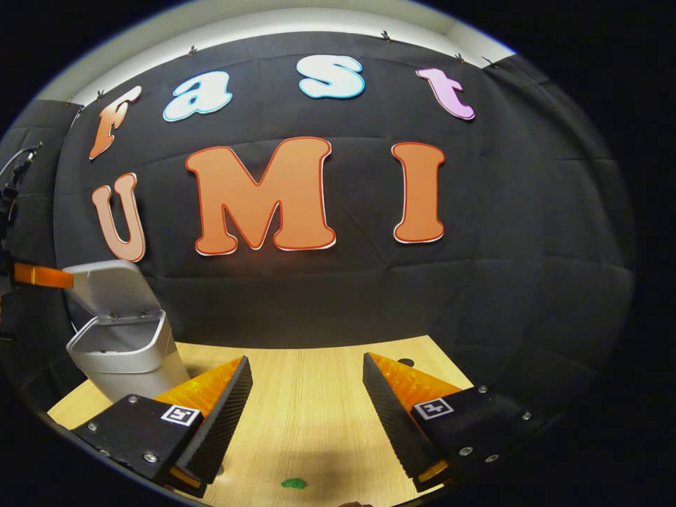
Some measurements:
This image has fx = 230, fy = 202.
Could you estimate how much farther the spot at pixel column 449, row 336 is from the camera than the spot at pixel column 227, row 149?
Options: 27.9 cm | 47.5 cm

27.9 cm

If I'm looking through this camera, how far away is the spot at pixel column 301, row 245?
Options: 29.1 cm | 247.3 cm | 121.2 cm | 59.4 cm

59.4 cm

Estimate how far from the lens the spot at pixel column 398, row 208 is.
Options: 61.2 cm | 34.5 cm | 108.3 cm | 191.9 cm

61.2 cm

